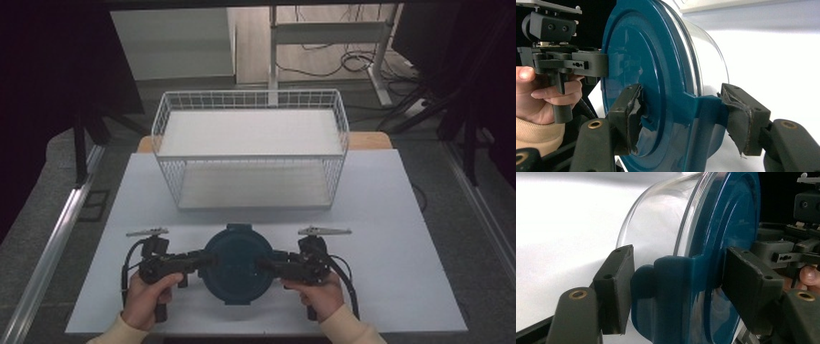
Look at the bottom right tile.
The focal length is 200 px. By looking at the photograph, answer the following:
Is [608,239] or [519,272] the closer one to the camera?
[519,272]

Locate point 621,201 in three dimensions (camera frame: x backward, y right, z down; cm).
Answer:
(-23.9, -5.6, -6.7)

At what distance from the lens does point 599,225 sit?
199mm

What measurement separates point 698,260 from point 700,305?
0.026 metres

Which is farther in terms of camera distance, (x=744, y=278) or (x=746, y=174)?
(x=746, y=174)

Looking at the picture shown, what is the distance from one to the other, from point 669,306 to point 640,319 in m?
0.027

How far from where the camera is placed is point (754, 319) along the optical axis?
7.9cm

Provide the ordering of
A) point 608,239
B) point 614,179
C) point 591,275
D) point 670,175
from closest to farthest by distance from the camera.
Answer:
point 591,275
point 608,239
point 614,179
point 670,175

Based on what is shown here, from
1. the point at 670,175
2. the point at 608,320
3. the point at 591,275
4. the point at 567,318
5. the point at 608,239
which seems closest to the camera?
the point at 567,318

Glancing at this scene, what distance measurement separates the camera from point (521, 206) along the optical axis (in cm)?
15.2

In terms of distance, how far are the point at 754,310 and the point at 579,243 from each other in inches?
5.97

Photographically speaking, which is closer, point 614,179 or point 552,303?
point 552,303

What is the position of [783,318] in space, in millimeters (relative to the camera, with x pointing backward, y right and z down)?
(-68, 40, 21)

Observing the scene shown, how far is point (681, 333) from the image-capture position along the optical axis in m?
0.092

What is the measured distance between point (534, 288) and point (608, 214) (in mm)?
110

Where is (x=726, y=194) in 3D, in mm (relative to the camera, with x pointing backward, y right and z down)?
(-104, 30, -33)

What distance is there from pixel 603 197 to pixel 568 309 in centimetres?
18.2

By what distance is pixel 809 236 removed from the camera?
21.4 cm

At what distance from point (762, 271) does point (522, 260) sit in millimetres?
151

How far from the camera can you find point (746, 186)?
0.141 meters

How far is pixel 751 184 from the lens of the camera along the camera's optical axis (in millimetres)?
147

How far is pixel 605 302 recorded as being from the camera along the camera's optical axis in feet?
0.259

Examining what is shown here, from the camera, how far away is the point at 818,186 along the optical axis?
23.5 centimetres
